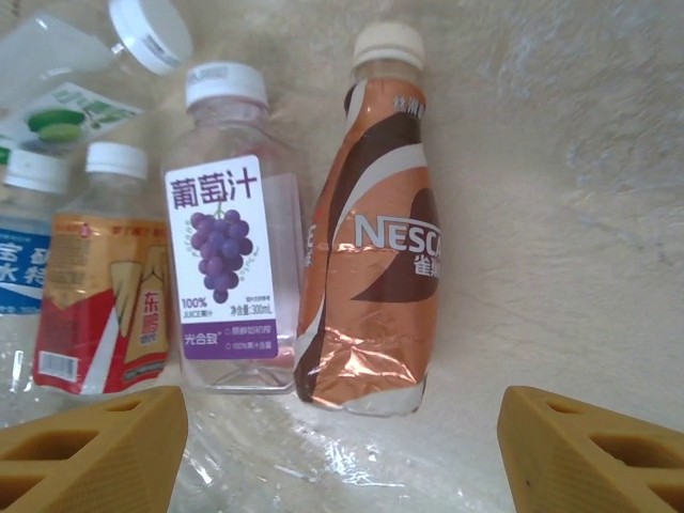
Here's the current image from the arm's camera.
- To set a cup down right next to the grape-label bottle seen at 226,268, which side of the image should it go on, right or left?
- left
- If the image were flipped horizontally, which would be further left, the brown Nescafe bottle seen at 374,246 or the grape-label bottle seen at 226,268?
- the brown Nescafe bottle
